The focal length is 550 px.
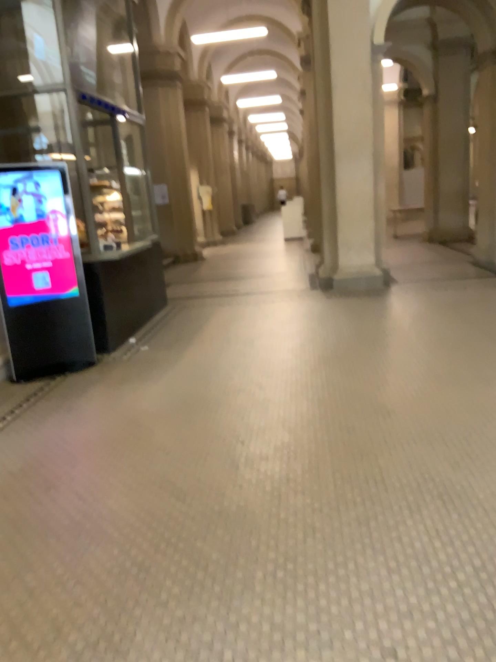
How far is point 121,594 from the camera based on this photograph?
210 centimetres

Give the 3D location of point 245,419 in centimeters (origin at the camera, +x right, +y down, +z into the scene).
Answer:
(-2, 59, 365)

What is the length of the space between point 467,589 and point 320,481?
3.06ft

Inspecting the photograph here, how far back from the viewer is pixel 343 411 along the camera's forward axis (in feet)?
11.9

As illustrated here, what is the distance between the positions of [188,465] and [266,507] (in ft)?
2.08

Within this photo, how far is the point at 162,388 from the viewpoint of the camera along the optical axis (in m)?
4.36

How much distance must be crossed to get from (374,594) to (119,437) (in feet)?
6.64

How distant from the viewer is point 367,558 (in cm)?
218

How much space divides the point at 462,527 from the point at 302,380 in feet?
6.70

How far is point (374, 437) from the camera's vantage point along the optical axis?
3217 mm

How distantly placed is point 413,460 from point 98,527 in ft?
5.31

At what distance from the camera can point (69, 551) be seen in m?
2.39

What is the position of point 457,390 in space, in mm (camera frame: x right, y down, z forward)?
(1449, 427, 3846)

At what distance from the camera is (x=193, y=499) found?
273 centimetres

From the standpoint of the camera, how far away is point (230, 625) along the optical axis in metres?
1.90

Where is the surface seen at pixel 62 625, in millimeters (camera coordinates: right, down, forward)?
(-664, 1053, 1963)

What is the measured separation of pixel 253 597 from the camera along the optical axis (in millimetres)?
2025
